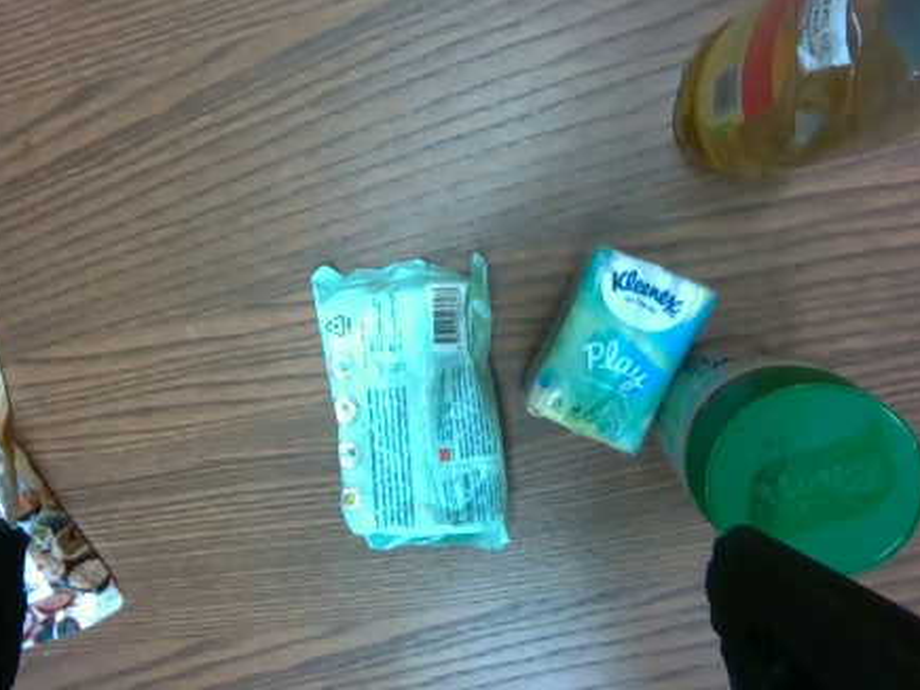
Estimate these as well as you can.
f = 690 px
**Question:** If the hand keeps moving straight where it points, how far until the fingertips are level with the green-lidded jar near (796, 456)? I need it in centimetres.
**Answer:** 10.4 cm

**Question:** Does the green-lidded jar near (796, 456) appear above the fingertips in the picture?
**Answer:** yes

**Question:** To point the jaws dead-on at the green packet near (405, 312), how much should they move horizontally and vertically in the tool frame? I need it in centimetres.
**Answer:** right by 0.8 cm / down by 5.2 cm

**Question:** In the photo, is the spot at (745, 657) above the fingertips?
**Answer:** no

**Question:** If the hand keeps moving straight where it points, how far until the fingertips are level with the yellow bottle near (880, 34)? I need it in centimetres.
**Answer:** 8.9 cm

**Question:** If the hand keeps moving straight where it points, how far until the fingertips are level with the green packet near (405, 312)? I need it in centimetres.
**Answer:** 19.3 cm

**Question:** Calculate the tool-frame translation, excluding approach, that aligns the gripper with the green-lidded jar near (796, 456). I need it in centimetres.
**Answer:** right by 12.9 cm / down by 6.0 cm

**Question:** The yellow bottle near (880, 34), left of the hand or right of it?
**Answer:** right

